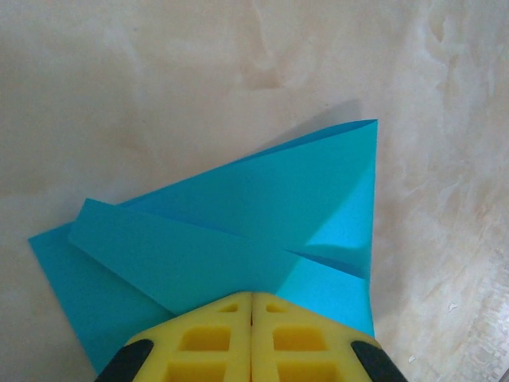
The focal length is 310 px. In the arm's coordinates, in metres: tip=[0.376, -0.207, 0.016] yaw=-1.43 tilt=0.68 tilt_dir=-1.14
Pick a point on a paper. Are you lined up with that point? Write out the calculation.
Paper: at (294, 200)
Spot straight below the gripper: (249, 305)
Gap right in the picture: about 0.015 m
Gap up in the picture: about 0.031 m
Picture right, in the arm's axes = (cos(yaw), sin(yaw)) = (cos(-1.43), sin(-1.43)) = (0.140, -0.990)
Picture up, in the arm's axes = (-sin(yaw), cos(yaw)) = (0.990, 0.140)
Move = gap right * picture right + gap up * picture up = 0.015 * (0.140, -0.990) + 0.031 * (0.990, 0.140) = (0.033, -0.011) m
Goal = tip + move = (0.376, -0.207) + (0.033, -0.011) = (0.409, -0.218) m
Length of the move = sqrt(0.033^2 + (-0.011)^2) = 0.035 m
Lined up (within 0.02 m)? 0.035 >= 0.02, so no
